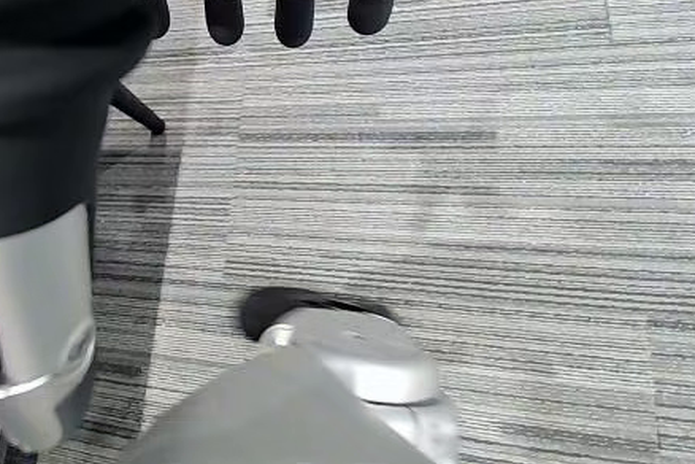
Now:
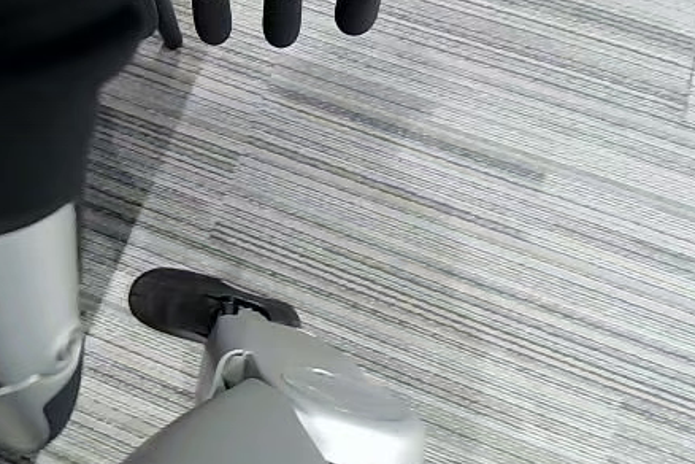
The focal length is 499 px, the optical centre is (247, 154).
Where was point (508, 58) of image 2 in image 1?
[429, 45]
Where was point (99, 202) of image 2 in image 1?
[131, 273]
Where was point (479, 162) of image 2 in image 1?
[433, 140]
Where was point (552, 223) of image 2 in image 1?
[518, 171]
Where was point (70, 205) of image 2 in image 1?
on the gripper
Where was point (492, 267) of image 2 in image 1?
[474, 228]
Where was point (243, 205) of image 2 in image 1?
[244, 240]
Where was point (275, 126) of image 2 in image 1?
[252, 167]
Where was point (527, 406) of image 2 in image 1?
[552, 348]
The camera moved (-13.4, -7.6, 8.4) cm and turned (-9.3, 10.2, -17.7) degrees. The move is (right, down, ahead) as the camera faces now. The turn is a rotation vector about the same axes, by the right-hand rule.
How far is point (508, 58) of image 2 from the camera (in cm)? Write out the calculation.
In image 1: (429, 45)
Lens distortion: small
With the camera's turn undone = (429, 45) rotated by (9.3, -10.2, 17.7) degrees = (376, 13)
Disparity in x = 376 - 508 = -132 px
Pixels from centre = 376 - 247 = 129 px
Depth = (focal length × move right - pixels from centre × move ahead) / disparity = (499 × (-13.4) - 129 × 8.4) / (-132) = (-6686.6 - 1083.6) / (-132) = -7770.2 / (-132) = 58.9 cm
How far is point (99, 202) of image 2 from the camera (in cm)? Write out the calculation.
In image 1: (131, 273)
Lens distortion: small
With the camera's turn undone = (131, 273) rotated by (9.3, -10.2, 17.7) degrees = (17, 139)
Disparity in x = 17 - 99 = -82 px
Pixels from centre = 17 - 247 = -230 px
Depth = (focal length × move right - pixels from centre × move ahead) / disparity = (499 × (-13.4) - (-230) × 8.4) / (-82) = (-6686.6 - (-1932)) / (-82) = -4754.6 / (-82) = 58.0 cm
